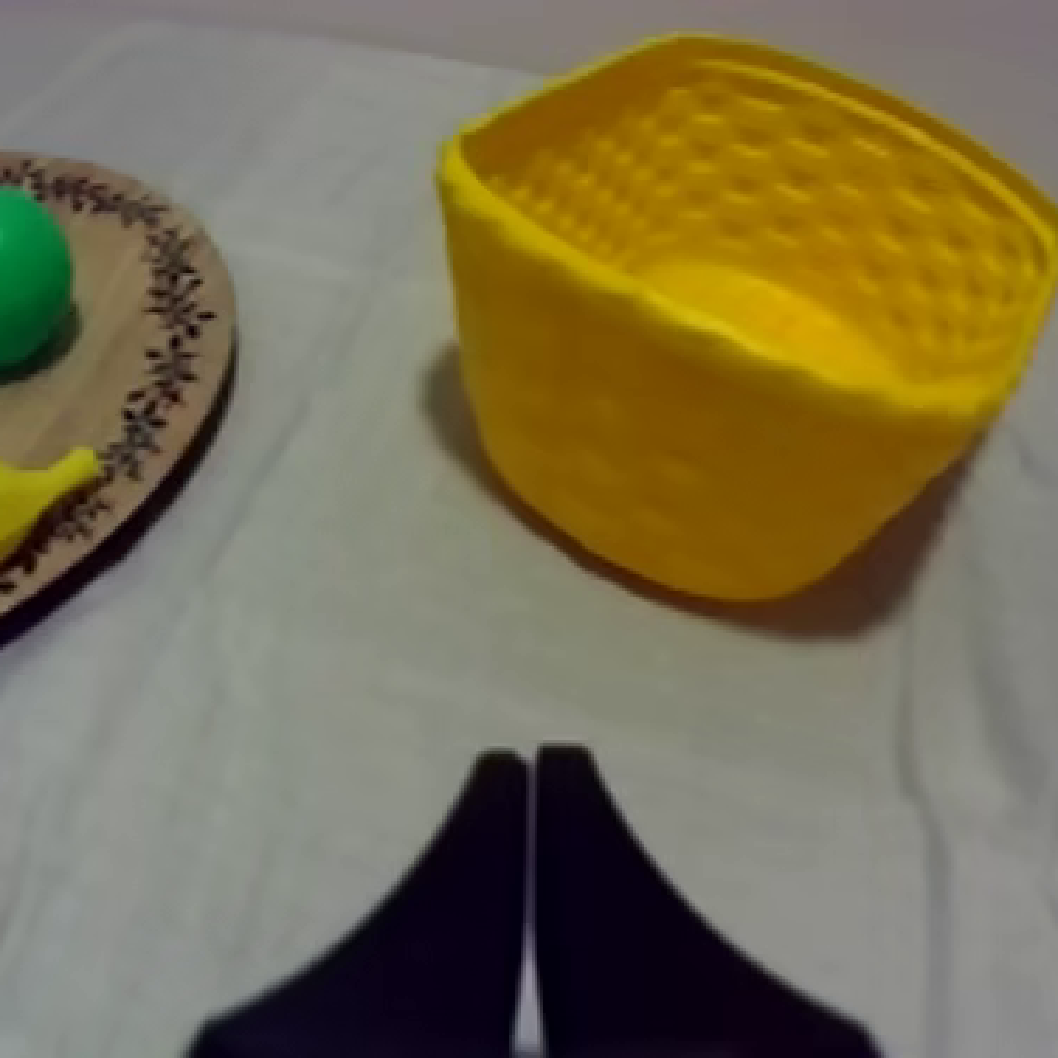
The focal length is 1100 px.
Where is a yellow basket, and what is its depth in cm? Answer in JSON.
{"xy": [755, 263], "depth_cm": 45.8}
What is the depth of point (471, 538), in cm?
34.1
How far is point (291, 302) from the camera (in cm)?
40.7
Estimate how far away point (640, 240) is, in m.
0.437
